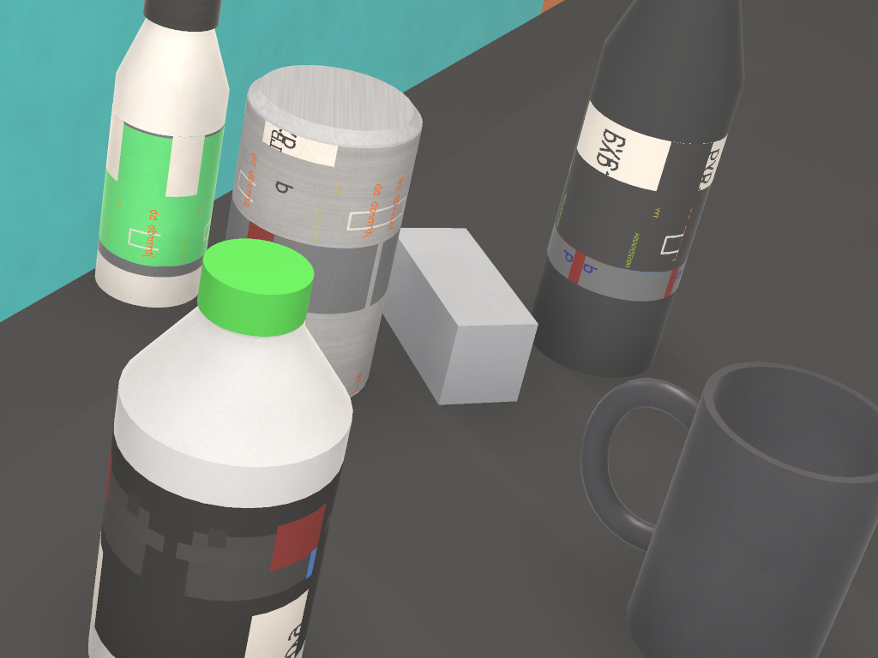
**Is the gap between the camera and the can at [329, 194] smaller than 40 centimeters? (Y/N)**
N

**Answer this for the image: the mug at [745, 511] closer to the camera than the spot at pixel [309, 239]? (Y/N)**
Y

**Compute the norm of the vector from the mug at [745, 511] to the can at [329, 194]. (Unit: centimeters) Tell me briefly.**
The straight-line distance between the mug at [745, 511] and the can at [329, 194] is 18.8 centimeters.

